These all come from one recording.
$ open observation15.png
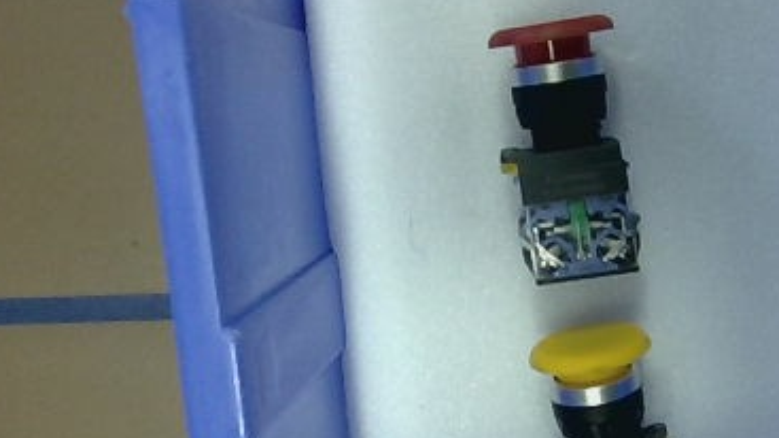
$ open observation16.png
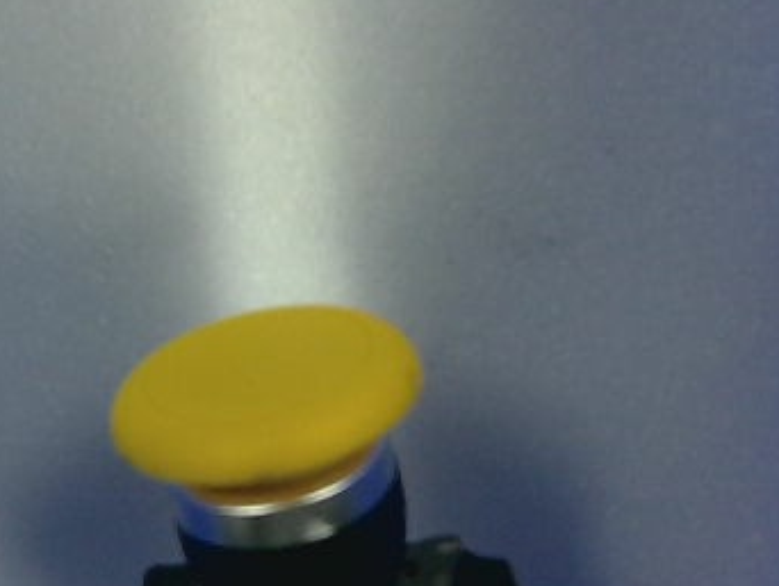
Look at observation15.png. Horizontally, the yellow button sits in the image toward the right.
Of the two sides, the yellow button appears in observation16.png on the left.
